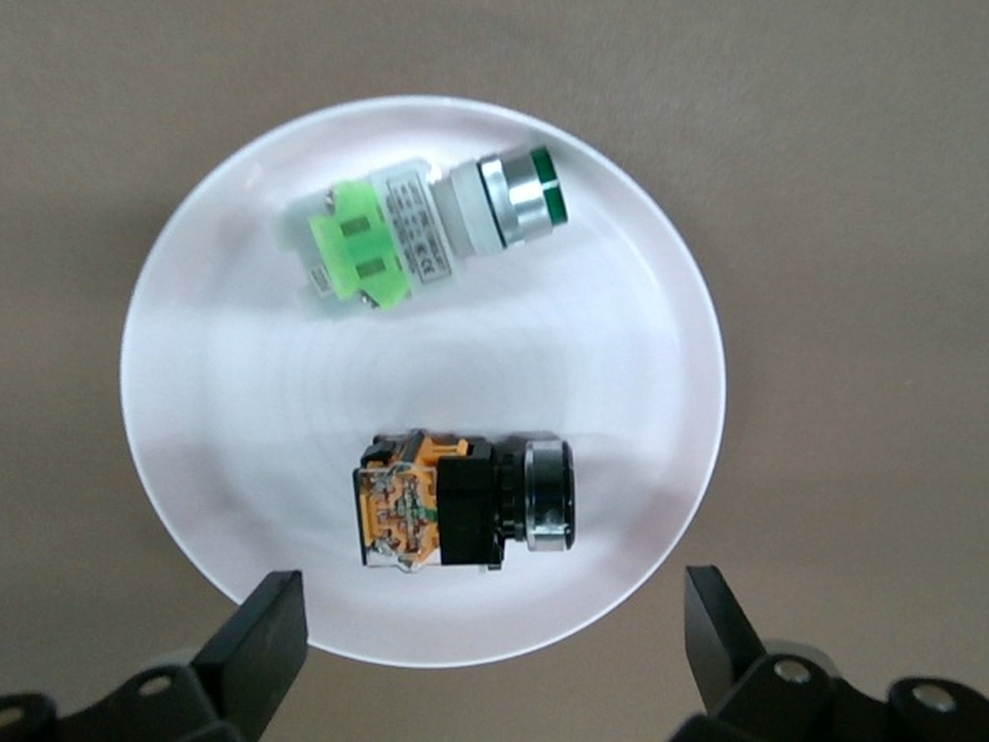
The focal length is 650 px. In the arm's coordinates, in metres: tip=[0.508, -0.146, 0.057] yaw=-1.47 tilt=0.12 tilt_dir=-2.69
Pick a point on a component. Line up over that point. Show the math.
Component: at (442, 499)
Spot straight below the gripper: (495, 517)
Offset right in the image: about -0.016 m
Offset up in the image: about 0.006 m
Image right, in the arm's axes = (cos(yaw), sin(yaw)) = (cos(-1.47), sin(-1.47)) = (0.101, -0.995)
Image up, in the arm's axes = (-sin(yaw), cos(yaw)) = (0.995, 0.101)
Move = offset right * image right + offset up * image up = -0.016 * (0.101, -0.995) + 0.006 * (0.995, 0.101) = (0.004, 0.017) m
New position = tip + move = (0.508, -0.146) + (0.004, 0.017) = (0.512, -0.129) m
Length of the move = sqrt(0.004^2 + 0.017^2) = 0.017 m
Lined up to begin with (within 0.02 m)? 0.017 < 0.02, so yes
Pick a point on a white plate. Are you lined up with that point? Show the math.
White plate: at (578, 335)
Spot straight below the gripper: (495, 517)
Offset right in the image: about 0.029 m
Offset up in the image: about 0.049 m
Image right, in the arm's axes = (cos(yaw), sin(yaw)) = (cos(-1.47), sin(-1.47)) = (0.101, -0.995)
Image up, in the arm's axes = (-sin(yaw), cos(yaw)) = (0.995, 0.101)
Move = offset right * image right + offset up * image up = 0.029 * (0.101, -0.995) + 0.049 * (0.995, 0.101) = (0.052, -0.024) m
New position = tip + move = (0.508, -0.146) + (0.052, -0.024) = (0.560, -0.170) m
Length of the move = sqrt(0.052^2 + (-0.024)^2) = 0.057 m
Lined up (within 0.02 m)? 0.057 >= 0.02, so no
